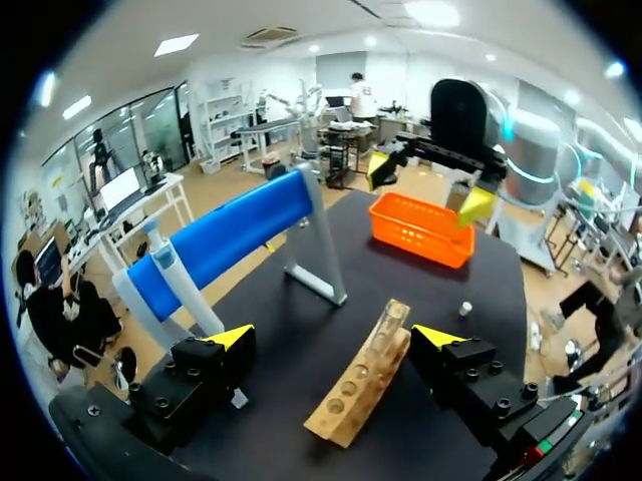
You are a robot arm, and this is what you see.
Give me the depth of the spot at (276,184). (Unit: feet) Tell me briefly. 0.9 feet or so.
Can you tell if the spot at (217,113) is more than 6 feet away from the camera? yes
How much farther from the camera is the spot at (212,170) than the spot at (300,265), in feet? Answer in a sentence. It's 9.3 feet deeper.
Distance between the spot at (300,265) and the spot at (226,97) please
(Unit: feet) Tell me briefly. Around 15.1 feet, point to point.
Work out which of the spot at (268,247) and the spot at (443,344) is closer to the camera. Answer in a sentence. The spot at (443,344) is closer.
